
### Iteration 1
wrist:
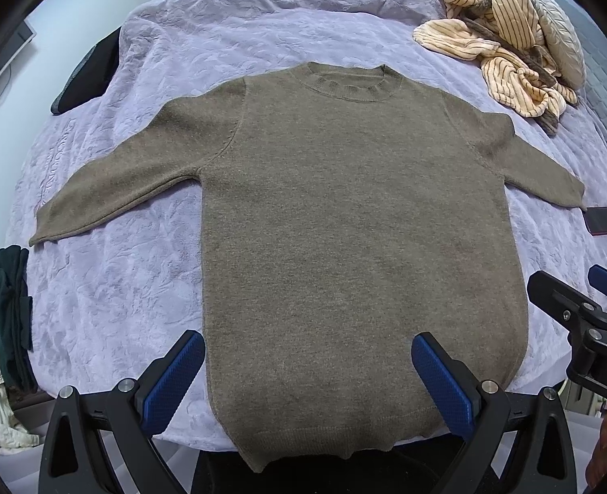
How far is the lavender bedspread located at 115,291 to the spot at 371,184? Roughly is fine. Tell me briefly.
34 centimetres

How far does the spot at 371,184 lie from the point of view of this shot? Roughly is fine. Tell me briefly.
I'd say 28 centimetres.

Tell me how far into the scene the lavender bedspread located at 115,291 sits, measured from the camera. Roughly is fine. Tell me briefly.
The camera is 25 centimetres from the lavender bedspread located at 115,291.

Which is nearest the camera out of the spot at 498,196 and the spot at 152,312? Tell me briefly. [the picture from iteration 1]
The spot at 152,312.


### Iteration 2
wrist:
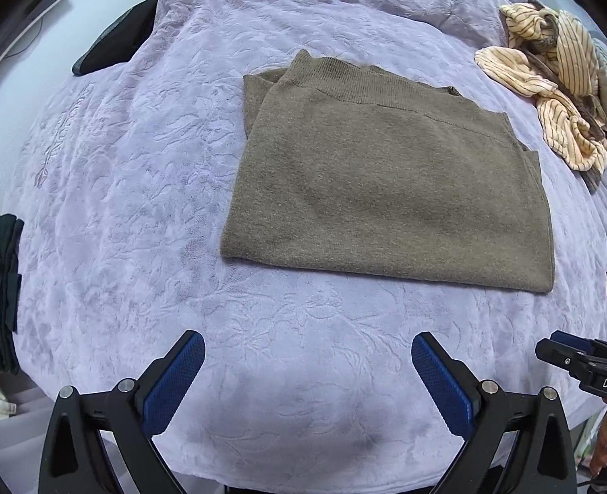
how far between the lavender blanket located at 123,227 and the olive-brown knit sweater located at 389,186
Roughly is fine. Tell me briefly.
Estimated: 29 centimetres.

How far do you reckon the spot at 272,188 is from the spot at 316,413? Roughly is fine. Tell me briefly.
I'd say 20 centimetres.

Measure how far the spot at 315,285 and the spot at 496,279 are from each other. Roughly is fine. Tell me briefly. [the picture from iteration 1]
My estimate is 23 centimetres.

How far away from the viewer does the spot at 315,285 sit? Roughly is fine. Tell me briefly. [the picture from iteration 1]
25 centimetres, roughly.

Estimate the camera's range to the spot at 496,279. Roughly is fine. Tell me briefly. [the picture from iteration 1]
Around 24 centimetres.

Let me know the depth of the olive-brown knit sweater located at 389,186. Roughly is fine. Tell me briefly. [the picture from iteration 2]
Depth: 23 centimetres.

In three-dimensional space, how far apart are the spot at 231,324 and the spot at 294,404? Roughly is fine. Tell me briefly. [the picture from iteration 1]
Estimated: 10 centimetres.

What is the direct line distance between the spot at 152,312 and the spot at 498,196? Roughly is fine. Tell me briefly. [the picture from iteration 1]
Somewhere around 48 centimetres.

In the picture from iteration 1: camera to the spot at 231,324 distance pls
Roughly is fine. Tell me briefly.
23 centimetres.

